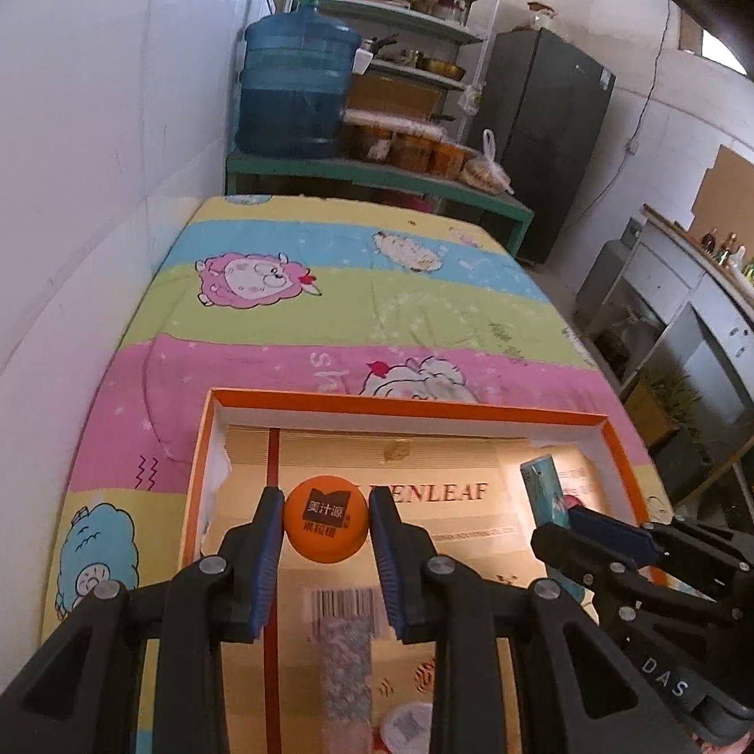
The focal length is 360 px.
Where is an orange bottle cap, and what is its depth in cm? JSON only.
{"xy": [327, 522], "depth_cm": 11.2}
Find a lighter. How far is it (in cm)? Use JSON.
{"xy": [544, 490], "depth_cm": 14.0}
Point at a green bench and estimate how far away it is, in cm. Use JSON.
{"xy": [373, 180], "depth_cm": 71.1}
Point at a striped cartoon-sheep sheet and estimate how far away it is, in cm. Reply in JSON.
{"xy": [333, 302], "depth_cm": 31.4}
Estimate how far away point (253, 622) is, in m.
0.067
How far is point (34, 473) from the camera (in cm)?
14.3
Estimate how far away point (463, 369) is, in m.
0.279
